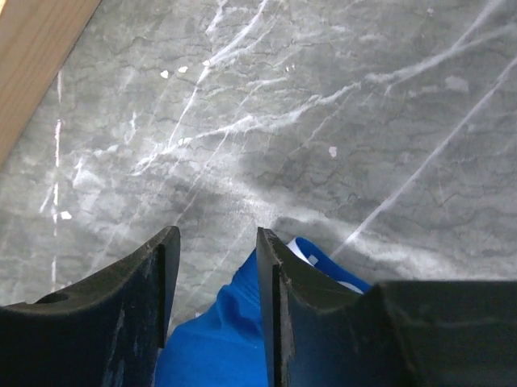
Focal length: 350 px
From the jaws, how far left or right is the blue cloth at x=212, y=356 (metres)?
0.006 left
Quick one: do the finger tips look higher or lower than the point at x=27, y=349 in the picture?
higher
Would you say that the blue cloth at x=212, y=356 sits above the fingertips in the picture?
no
